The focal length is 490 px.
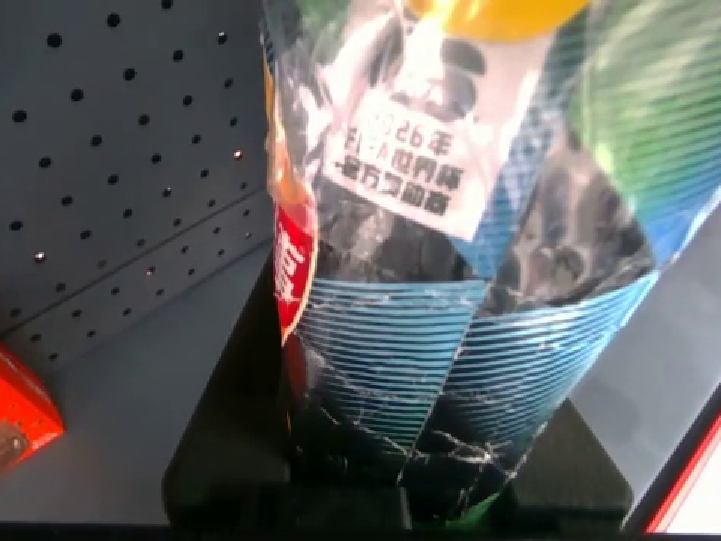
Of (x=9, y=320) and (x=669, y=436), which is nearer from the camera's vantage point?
(x=9, y=320)

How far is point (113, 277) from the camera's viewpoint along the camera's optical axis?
0.278 metres

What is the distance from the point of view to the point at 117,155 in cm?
23.2

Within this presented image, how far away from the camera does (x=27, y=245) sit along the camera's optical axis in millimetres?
226

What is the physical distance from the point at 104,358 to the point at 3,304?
75mm

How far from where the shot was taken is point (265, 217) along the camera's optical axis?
0.344m

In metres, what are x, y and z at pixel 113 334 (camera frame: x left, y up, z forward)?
(0.160, -0.041, 0.306)

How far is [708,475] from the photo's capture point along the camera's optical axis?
321mm

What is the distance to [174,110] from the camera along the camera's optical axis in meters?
0.239

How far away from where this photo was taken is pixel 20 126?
0.191m

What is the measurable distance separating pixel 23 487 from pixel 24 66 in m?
0.216

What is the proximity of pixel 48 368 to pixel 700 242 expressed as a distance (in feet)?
1.690

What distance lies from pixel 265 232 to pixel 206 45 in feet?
0.486

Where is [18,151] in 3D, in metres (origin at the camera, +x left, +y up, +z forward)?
(0.144, 0.050, 0.196)

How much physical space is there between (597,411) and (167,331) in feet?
0.940

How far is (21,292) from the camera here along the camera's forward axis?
0.239 meters

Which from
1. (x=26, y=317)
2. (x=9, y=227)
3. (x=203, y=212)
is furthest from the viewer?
(x=203, y=212)

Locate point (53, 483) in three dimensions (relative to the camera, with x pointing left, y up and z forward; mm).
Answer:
(169, -117, 255)

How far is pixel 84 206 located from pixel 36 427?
122 millimetres

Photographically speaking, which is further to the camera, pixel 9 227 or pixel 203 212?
pixel 203 212

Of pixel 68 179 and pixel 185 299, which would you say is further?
pixel 185 299

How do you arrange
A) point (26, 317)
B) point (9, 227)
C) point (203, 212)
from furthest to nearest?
point (203, 212) → point (26, 317) → point (9, 227)

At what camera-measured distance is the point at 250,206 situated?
326mm
